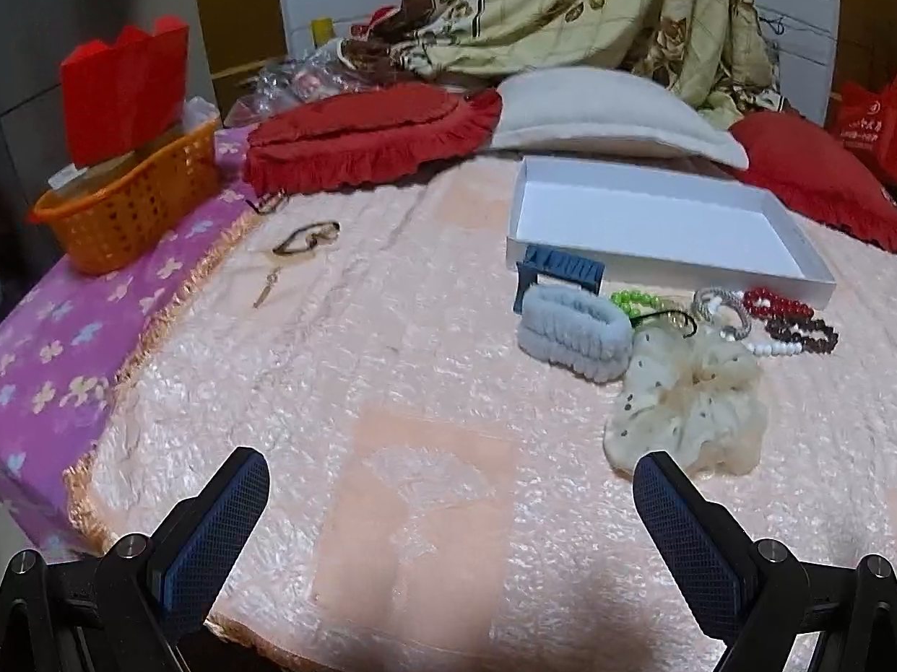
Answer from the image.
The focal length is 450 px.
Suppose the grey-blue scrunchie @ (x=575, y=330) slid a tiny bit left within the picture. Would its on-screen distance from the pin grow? No
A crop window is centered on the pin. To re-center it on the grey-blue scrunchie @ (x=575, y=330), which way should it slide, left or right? Right
